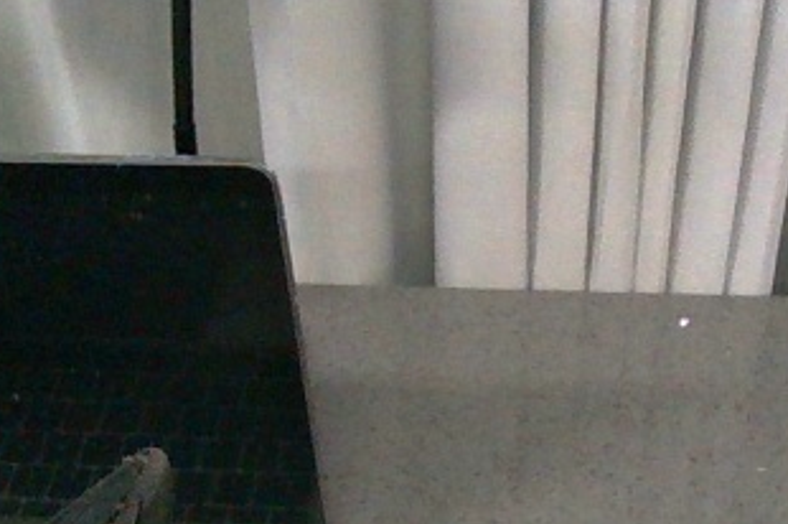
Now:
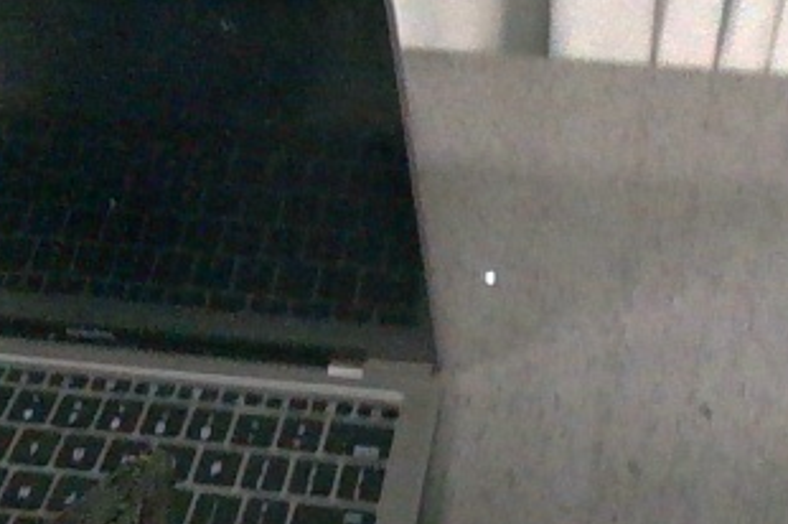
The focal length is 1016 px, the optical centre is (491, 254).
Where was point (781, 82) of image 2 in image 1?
[645, 299]
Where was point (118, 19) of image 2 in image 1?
[36, 214]
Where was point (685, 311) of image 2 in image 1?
[567, 501]
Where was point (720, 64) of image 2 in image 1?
[590, 287]
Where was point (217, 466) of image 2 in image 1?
out of view
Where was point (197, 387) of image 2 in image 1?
out of view
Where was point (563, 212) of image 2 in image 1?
[450, 419]
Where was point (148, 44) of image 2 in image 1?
[62, 237]
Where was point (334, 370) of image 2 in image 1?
out of view
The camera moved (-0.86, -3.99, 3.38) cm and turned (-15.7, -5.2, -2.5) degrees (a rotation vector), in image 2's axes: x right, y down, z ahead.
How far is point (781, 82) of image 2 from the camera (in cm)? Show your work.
Same point in image 1: (645, 299)
Lens distortion: small
Without the rotation = (645, 299) rotated by (15.7, 5.2, 2.5) degrees = (751, 24)
Shift in y = 24 - 82 = -58 px
Pixels from centre = 24 - 254 = -230 px
Depth = (focal length · move down - pixels from centre · move ahead) / shift = (1016 · (-3.99) - (-230) · 3.38) / (-58) = (-4053.84 - (-777.4)) / (-58) = -3276.44 / (-58) = 56.5 cm
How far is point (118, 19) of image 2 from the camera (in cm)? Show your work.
Same point in image 1: (36, 214)
Lens distortion: small
Without the rotation = (36, 214) rotated by (15.7, 5.2, 2.5) degrees = (131, -87)
Shift in y = -87 - 19 = -106 px
Pixels from centre = -87 - 254 = -341 px
Depth = (focal length · move down - pixels from centre · move ahead) / shift = (1016 · (-3.99) - (-341) · 3.38) / (-106) = (-4053.84 - (-1152.58)) / (-106) = -2901.26 / (-106) = 27.4 cm
